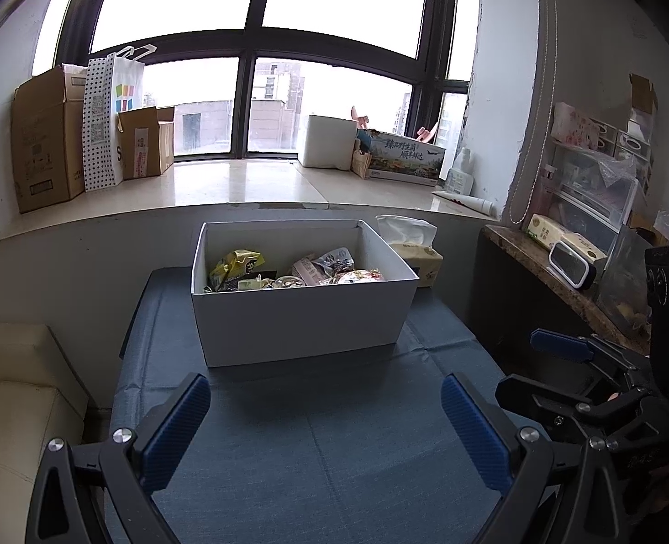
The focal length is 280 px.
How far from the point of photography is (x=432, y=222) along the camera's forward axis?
2.209 ft

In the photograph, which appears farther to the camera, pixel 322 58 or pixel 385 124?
pixel 385 124

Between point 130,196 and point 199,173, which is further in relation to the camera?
point 199,173

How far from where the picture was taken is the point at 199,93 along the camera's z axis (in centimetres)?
78.7

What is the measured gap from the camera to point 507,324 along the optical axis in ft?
3.637

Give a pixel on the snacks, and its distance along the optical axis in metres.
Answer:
(310, 271), 0.465 metres

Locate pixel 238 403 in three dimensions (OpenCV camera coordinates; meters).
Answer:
(-0.114, 0.155, 0.294)

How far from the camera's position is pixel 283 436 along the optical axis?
0.269m

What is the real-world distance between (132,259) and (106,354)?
324 millimetres

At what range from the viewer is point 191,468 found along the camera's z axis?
0.210 meters

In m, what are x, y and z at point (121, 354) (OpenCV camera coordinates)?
(-0.557, 0.205, 0.555)

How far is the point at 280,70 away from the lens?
84.1 centimetres

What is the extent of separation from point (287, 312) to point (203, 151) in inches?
35.29

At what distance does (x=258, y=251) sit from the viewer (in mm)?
486

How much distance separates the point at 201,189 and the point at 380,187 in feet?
1.584

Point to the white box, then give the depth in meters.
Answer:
(301, 320), 0.336 meters

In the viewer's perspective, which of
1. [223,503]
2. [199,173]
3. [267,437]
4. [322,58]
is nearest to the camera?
[223,503]

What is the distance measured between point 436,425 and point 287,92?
1105mm

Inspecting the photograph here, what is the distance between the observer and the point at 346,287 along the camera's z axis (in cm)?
33.1
